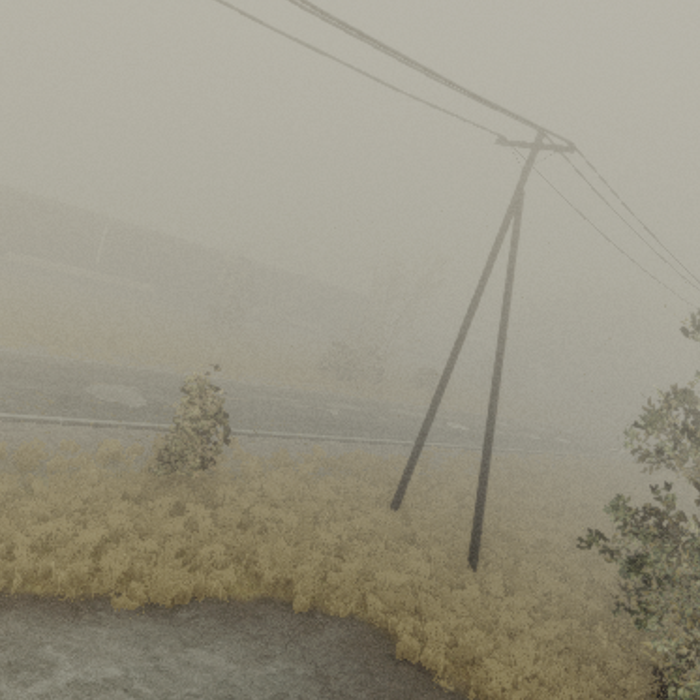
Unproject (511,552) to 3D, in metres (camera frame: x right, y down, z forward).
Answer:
(5.01, 6.30, 18.00)

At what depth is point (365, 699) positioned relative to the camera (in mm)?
10433

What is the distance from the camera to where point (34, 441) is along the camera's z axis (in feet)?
52.1

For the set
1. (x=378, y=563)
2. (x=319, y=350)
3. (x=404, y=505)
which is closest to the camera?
(x=378, y=563)

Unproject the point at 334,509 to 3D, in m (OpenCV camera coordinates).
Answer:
(-0.40, 4.77, 17.66)

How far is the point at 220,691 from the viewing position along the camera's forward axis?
32.0ft

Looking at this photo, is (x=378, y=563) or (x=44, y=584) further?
(x=378, y=563)

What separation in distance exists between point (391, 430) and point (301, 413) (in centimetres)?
489

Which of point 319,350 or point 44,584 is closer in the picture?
point 44,584

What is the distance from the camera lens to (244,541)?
1383cm

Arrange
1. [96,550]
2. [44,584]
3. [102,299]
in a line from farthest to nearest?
[102,299] → [96,550] → [44,584]

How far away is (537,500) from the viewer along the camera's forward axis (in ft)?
83.7

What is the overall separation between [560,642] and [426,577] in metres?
3.45

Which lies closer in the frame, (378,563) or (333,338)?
(378,563)

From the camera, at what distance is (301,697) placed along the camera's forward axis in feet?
33.1

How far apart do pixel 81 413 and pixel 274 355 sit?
21188 millimetres

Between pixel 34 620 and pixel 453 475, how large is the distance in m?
17.5

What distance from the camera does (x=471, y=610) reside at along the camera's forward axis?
545 inches
